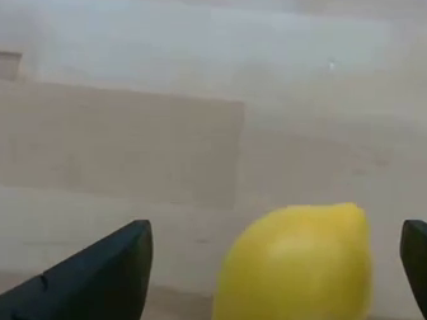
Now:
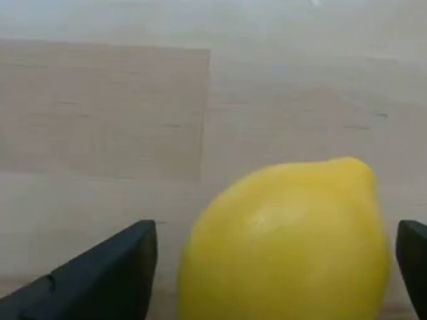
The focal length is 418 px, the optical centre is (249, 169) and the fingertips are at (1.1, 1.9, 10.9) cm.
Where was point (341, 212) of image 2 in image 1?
[339, 248]
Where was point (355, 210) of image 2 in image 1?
[351, 246]
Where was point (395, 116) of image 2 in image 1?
[392, 164]
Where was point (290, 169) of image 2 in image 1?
[302, 211]
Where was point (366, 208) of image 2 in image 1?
[360, 246]
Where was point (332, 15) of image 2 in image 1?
[345, 79]
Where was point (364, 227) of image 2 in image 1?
[357, 259]
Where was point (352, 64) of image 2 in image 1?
[359, 120]
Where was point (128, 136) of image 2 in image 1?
[178, 170]
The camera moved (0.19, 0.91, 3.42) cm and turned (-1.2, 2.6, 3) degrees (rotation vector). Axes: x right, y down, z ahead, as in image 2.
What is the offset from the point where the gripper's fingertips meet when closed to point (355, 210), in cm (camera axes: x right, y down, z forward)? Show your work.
Same point in image 1: (351, 246)
Lens distortion: small
With the camera's turn undone = (351, 246) rotated by (1.2, -2.6, -3) degrees = (334, 231)
Disparity in x = 334 - 355 = -21 px
Pixels from centre = 334 - 249 = 85 px
Depth = (focal length * move right - pixels from centre * move ahead) / disparity = (418 * 0.19 - 85 * 3.42) / (-21) = (79.42 - 290.7) / (-21) = -211.28 / (-21) = 10.1 cm
Right of the camera = (x - centre x) * depth / focal length = (355 - 249) * 10.1 / 418 = 2.6 cm
Down from the camera = (y - centre y) * depth / focal length = (210 - 169) * 10.1 / 418 = 1.0 cm
From the fingertips = (right, down, depth) - fingertips = (2.6, 1.0, 10.1) - (1.1, 1.9, 10.9) = (1.5, -0.9, -0.8) cm
Is that point where the fingertips would close? maybe
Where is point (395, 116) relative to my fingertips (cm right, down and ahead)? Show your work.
Same point in image 1: (392, 164)
Lens distortion: small
With the camera's turn undone = (392, 164) rotated by (1.2, -2.6, -3) degrees = (371, 148)
Disparity in y = 148 - 116 = 32 px
Pixels from centre = 148 - 169 = -21 px
Depth = (focal length * move down - pixels from centre * move ahead) / disparity = (418 * 0.91 - (-21) * 3.42) / 32 = (380.38 - (-71.82)) / 32 = 452.2 / 32 = 14.1 cm
Right of the camera = (x - centre x) * depth / focal length = (395 - 249) * 14.1 / 418 = 4.9 cm
Down from the camera = (y - centre y) * depth / focal length = (116 - 169) * 14.1 / 418 = -1.8 cm
From the fingertips = (right, down, depth) - fingertips = (4.9, -1.8, 14.1) - (1.1, 1.9, 10.9) = (3.8, -3.7, 3.2) cm
Is that point where the fingertips would close? no
